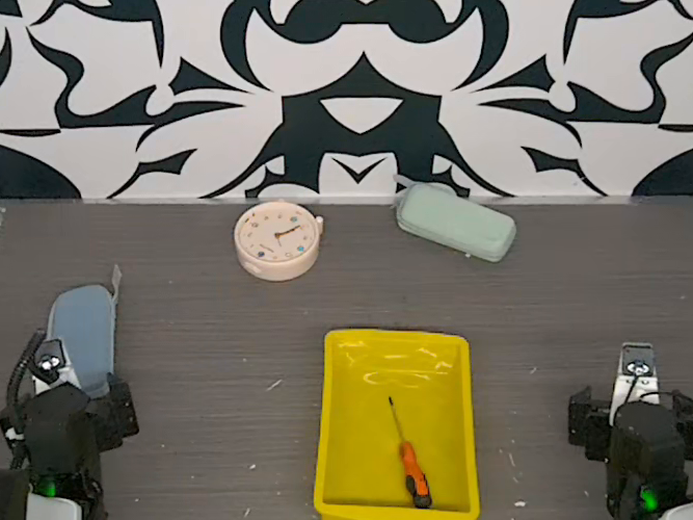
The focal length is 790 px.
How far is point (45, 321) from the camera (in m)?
1.07
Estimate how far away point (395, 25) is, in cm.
106.0
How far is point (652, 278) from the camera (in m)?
1.19
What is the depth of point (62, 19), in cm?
104.2
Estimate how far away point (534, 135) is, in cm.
118.9
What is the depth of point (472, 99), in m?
1.15
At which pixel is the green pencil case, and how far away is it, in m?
(483, 231), 1.167 m
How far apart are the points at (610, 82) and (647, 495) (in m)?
0.62
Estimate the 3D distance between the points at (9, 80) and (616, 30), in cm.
84.0
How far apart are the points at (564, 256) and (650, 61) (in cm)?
30.1
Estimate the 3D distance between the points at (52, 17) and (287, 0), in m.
0.31
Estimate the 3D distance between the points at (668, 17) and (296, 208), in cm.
57.0
